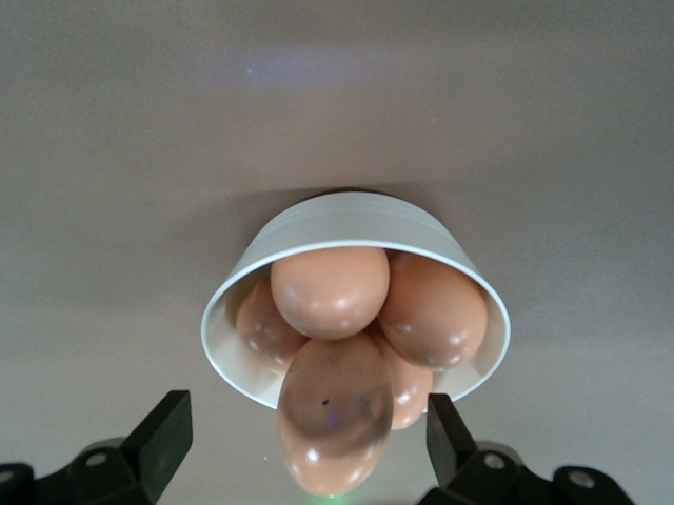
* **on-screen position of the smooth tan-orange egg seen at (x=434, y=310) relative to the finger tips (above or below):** Above.
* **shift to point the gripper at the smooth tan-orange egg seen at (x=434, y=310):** Right: 0.044m; up: 0.042m.
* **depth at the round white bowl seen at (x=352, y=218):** 0.136m.
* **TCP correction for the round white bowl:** Right: 0.015m; up: 0.074m.
